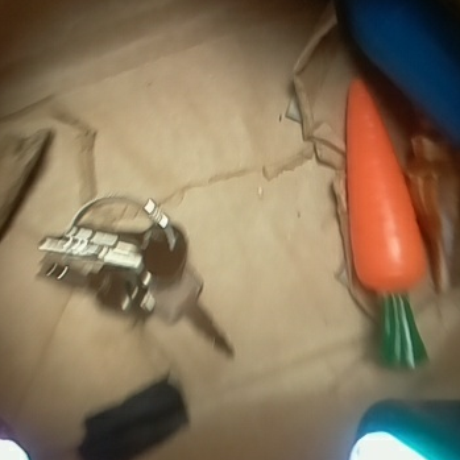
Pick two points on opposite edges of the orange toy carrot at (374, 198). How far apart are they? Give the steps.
True size ≈ 12.9 cm
Edges: (348, 92), (416, 365)
Size in pixels = √((416 − 348)² + (365 − 92)²) = 281 px
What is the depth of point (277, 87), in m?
0.20
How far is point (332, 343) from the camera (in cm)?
20.5
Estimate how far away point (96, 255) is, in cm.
19.8
